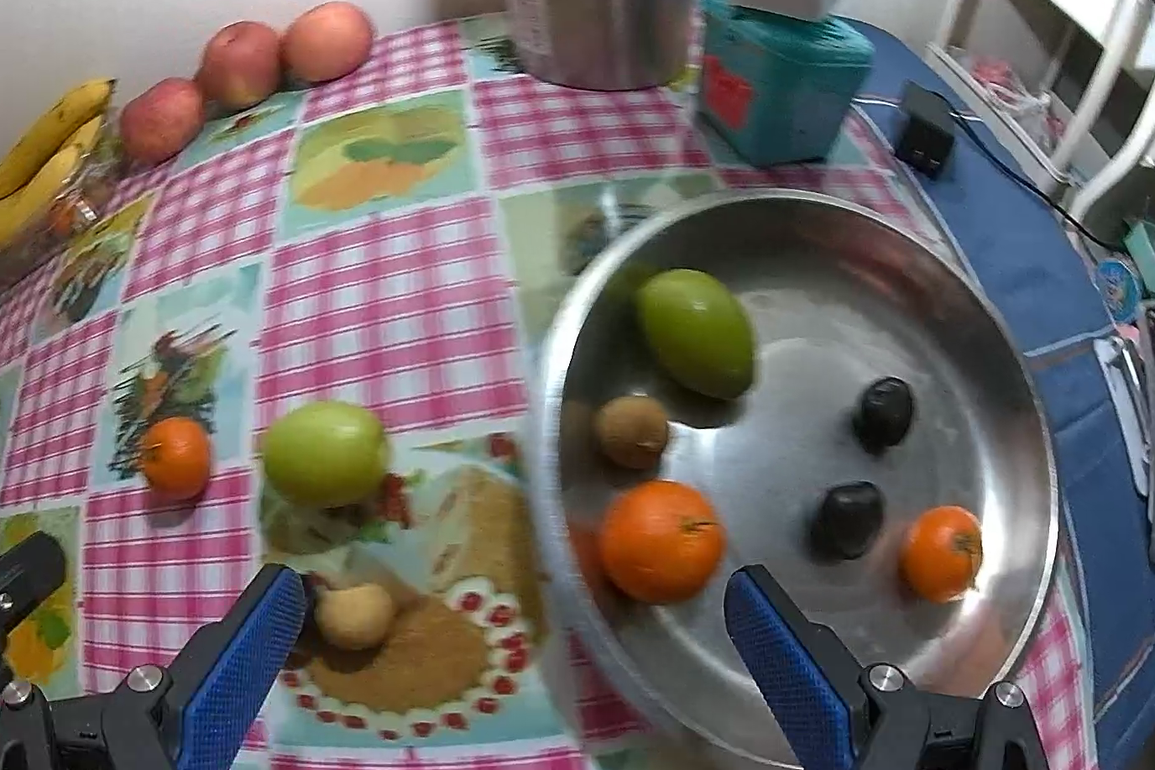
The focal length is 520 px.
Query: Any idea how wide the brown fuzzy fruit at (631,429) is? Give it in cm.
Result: roughly 2.7 centimeters
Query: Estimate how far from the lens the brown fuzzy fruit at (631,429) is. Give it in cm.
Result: 17.0 centimeters.
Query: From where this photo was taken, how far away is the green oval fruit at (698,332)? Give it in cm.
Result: Its depth is about 17.1 centimeters.
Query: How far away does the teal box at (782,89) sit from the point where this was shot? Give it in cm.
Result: Around 18.7 centimeters.
